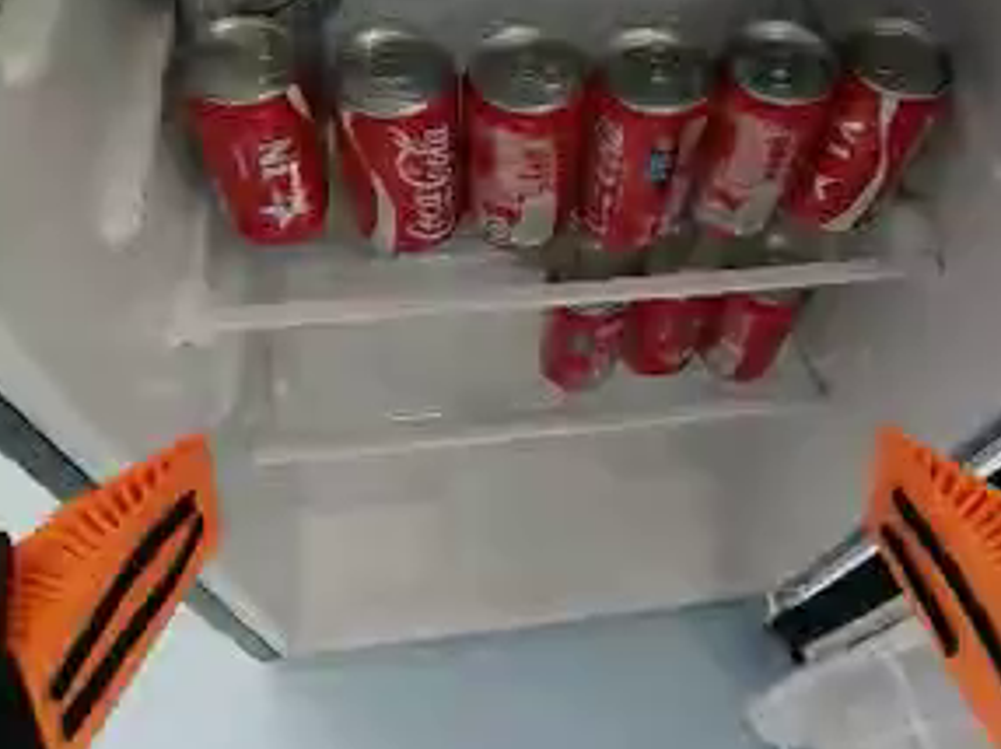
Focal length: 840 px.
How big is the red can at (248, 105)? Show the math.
Physical size ~ 10.7 cm
Edge pixels: (220, 18), (292, 241)
Apparent size = sqrt((292 - 220)**2 + (241 - 18)**2) = 234 px
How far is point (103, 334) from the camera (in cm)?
31.3
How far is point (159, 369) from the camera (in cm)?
36.5
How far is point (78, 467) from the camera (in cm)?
32.2
